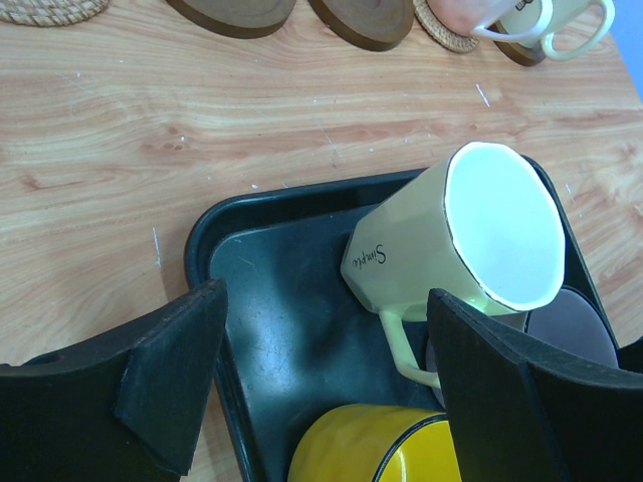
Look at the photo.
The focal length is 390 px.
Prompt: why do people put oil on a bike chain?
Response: it cuts down friction and helps keep rust away.

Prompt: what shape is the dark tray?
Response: rectangular with rounded corners

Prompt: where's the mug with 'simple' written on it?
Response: it's lying on its side in the black tray.

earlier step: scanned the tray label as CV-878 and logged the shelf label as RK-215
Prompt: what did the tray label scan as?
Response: CV-878

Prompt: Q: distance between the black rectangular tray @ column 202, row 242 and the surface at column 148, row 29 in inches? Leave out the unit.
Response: 5.7

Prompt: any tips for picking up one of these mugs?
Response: grip it gently, don't squeeze hard

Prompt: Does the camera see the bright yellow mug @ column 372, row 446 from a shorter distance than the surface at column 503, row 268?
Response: yes

